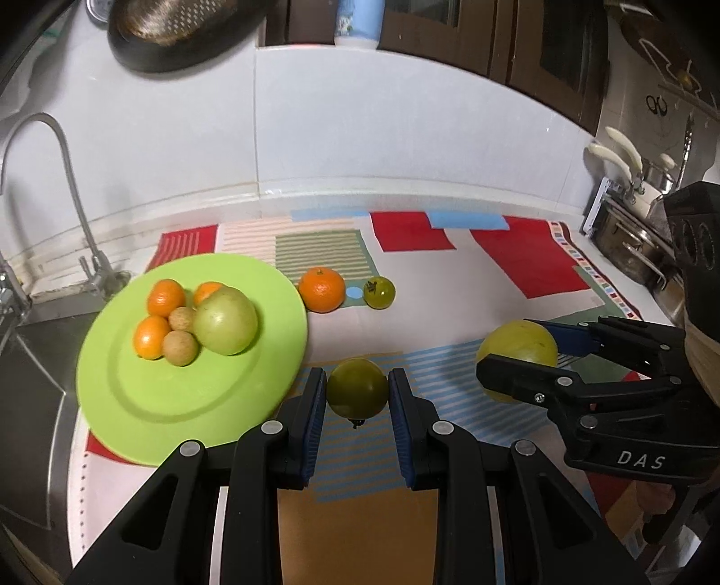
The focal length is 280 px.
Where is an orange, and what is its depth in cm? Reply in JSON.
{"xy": [321, 287], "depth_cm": 22.9}
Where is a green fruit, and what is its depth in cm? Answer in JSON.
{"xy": [226, 319], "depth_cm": 17.5}
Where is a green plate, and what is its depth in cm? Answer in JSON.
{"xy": [141, 407], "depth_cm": 14.8}
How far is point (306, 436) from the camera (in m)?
0.08
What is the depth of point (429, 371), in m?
0.21
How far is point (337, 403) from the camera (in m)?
0.12
